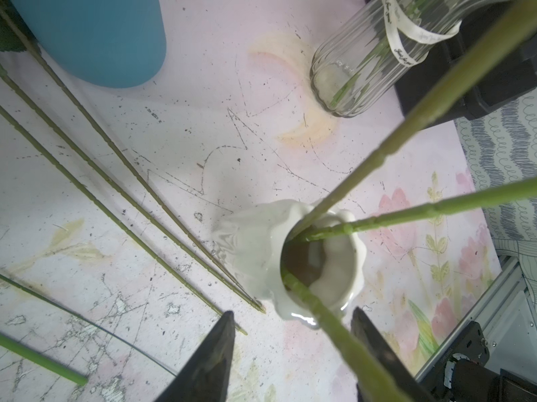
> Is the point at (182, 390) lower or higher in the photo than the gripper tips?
Lower
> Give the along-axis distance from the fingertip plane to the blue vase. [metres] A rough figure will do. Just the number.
0.14
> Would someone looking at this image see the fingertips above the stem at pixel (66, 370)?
Yes
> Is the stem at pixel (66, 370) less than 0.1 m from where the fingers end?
No
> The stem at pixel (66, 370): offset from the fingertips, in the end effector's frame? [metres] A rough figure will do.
left by 0.19, then down by 0.12, then forward by 0.04
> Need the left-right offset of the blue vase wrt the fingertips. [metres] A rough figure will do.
left by 0.14
